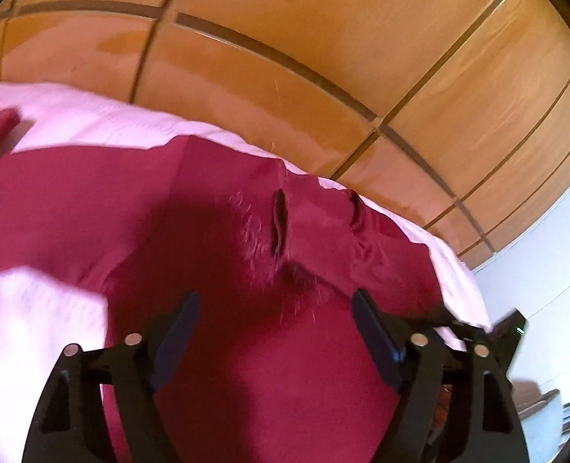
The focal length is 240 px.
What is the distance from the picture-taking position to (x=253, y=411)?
0.13 meters

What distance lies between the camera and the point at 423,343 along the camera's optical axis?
0.07m

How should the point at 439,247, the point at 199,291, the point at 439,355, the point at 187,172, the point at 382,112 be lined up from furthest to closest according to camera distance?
the point at 439,247 → the point at 382,112 → the point at 187,172 → the point at 199,291 → the point at 439,355

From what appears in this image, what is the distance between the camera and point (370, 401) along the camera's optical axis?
0.578ft

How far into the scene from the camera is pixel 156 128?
246mm

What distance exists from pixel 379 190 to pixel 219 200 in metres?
0.38

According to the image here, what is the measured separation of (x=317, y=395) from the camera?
0.16 m

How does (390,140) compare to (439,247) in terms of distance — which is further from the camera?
(439,247)

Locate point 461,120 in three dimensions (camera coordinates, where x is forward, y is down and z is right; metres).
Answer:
(0.335, -0.215, 0.350)

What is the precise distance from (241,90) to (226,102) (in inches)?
1.18

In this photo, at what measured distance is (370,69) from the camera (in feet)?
0.92

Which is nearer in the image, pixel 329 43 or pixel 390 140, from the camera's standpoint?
pixel 329 43

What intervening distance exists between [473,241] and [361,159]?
655 mm

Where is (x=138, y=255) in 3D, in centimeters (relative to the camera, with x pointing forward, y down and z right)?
(15.2, 1.8, -10.8)

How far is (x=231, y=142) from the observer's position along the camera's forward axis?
1.037 ft

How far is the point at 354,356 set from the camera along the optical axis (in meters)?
0.20

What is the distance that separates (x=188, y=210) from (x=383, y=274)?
0.23 metres

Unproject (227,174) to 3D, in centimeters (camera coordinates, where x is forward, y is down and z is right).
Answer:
(23.9, -6.0, -5.9)

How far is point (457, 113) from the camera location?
0.32 meters

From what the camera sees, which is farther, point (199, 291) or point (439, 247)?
point (439, 247)

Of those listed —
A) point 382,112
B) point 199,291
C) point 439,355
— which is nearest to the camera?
point 439,355

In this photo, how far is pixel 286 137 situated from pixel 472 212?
60.1 cm

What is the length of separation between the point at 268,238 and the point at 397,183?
369 mm
